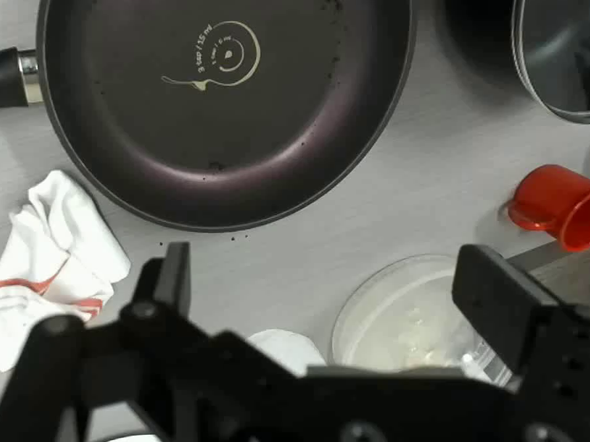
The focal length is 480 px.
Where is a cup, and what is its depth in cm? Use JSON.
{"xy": [565, 206], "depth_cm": 58.7}
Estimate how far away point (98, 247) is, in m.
0.465
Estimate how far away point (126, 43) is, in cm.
40.4
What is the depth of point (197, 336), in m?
0.103
